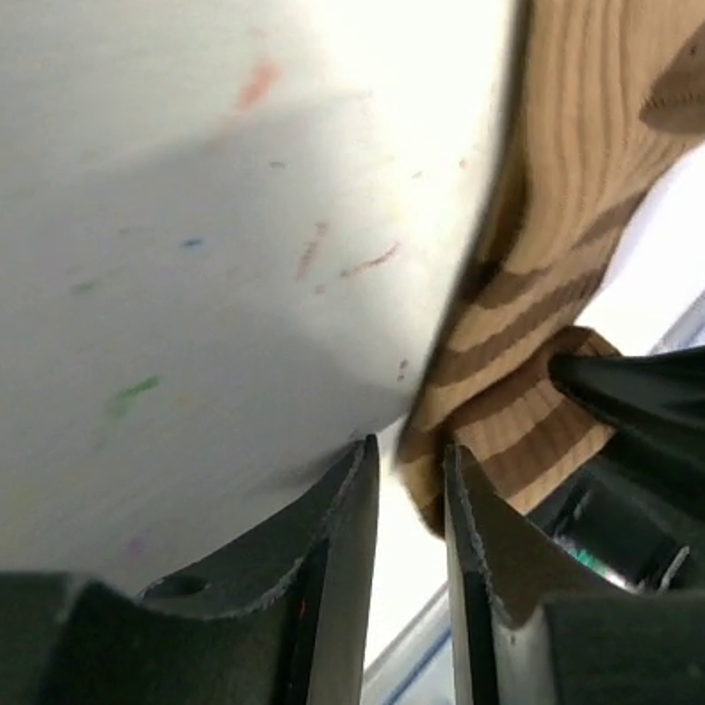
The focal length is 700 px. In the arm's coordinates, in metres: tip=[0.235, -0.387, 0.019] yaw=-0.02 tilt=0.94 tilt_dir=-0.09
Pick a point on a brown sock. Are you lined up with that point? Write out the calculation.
Brown sock: pixel (643, 57)
Going straight down, the gripper lands at: (376, 433)
Offset right in the image ≈ 0.071 m
Offset up in the image ≈ 0.058 m
Image right, in the arm's axes = (cos(yaw), sin(yaw)) = (cos(-0.02), sin(-0.02)) = (1.000, -0.020)
Image up, in the arm's axes = (-sin(yaw), cos(yaw)) = (0.020, 1.000)
Move = offset right × image right + offset up × image up = 0.071 × (1.000, -0.020) + 0.058 × (0.020, 1.000) = (0.072, 0.057) m
New position = tip + move = (0.235, -0.387) + (0.072, 0.057) = (0.307, -0.330) m
Length of the move = √(0.072² + 0.057²) = 0.092 m
Lined up (within 0.02 m)? 0.092 ≥ 0.02, so no
